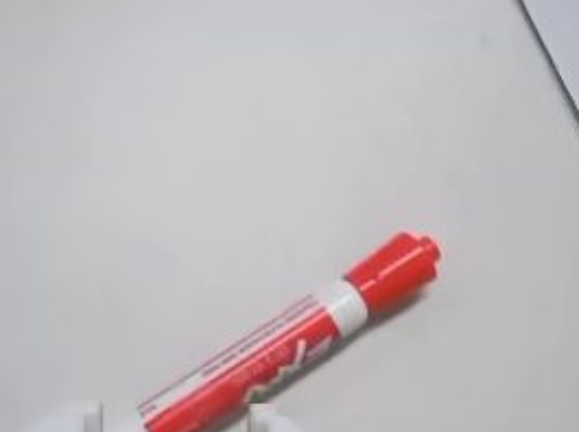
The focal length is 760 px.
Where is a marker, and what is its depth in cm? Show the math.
Position in the image: (315, 324)
Endpoints: (251, 333), (283, 380)
Size in the image = √((283 − 251)² + (380 − 333)²) = 57 px
True size ≈ 1.7 cm
Depth = focal length × true size ÷ size in the image = 760 × 1.7 ÷ 57 = 22.7 cm
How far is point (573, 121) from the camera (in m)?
0.236
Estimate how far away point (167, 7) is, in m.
0.243
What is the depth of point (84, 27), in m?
0.244
